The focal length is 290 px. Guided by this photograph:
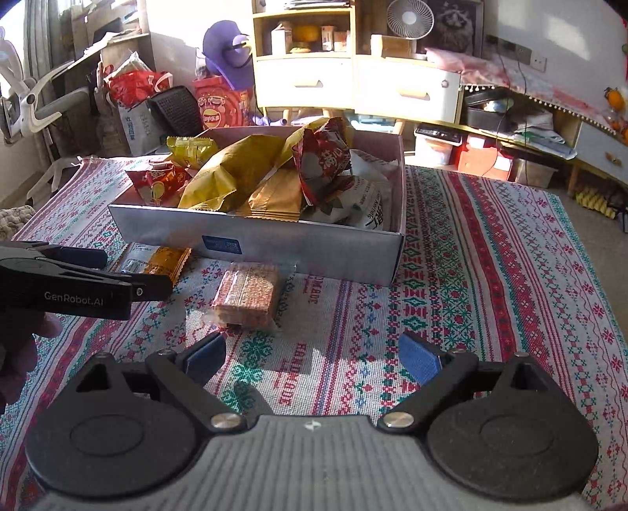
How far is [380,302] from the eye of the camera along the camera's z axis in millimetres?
185

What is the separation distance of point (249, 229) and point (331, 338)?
0.09m

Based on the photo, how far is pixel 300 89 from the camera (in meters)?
0.96

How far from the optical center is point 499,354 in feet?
0.50

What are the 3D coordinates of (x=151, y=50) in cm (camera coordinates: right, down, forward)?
(-91.6, -124.0, 113.8)

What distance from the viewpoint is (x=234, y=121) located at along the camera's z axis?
117.5 centimetres

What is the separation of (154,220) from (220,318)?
10.5 cm

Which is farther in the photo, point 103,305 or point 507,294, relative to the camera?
point 507,294

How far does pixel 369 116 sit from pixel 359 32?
34.5 centimetres

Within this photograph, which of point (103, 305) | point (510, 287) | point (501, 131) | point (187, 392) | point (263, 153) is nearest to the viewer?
point (187, 392)

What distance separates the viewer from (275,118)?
3.640ft

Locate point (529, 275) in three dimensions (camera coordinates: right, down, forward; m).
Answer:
(0.186, 0.007, 0.199)

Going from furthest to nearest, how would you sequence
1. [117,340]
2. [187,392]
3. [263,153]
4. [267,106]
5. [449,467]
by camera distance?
[267,106]
[263,153]
[117,340]
[187,392]
[449,467]

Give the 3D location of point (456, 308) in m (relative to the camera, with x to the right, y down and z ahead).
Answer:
(0.098, 0.028, 0.180)

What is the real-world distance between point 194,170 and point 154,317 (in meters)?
0.17

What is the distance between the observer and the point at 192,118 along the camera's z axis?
4.131ft

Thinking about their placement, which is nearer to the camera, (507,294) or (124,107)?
(507,294)

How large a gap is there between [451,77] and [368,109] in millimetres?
338

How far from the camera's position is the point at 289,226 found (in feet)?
0.59

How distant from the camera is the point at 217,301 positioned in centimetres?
16.6

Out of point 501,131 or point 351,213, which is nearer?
point 351,213

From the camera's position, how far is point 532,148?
0.81 m
